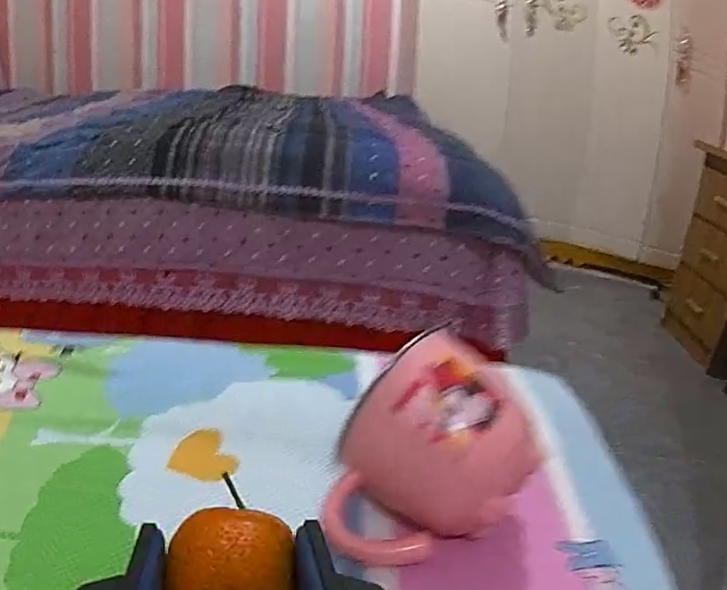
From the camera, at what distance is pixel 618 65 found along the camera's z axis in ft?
6.994

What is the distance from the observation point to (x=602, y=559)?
22.9 cm

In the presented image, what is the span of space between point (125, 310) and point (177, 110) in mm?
638

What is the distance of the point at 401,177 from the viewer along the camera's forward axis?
949 mm

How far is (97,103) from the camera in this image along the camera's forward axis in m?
1.834

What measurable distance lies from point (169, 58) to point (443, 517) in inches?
115.28

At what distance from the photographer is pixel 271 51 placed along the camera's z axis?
2.634 meters

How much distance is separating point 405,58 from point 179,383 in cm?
272.5

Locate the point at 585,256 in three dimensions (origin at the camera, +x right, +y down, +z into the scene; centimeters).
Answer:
(104.6, -21.3, 244.2)

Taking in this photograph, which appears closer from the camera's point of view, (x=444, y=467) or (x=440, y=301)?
(x=444, y=467)

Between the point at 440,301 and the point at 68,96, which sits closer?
the point at 440,301

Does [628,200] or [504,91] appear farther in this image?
[628,200]

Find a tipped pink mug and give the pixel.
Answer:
(439, 450)

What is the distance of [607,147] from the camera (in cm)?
227.1

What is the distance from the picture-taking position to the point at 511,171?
2315 mm

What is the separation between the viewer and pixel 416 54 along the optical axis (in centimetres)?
211.2

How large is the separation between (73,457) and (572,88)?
2.436 meters

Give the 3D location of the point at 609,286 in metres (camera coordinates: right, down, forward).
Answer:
(1.094, -0.077, 2.271)
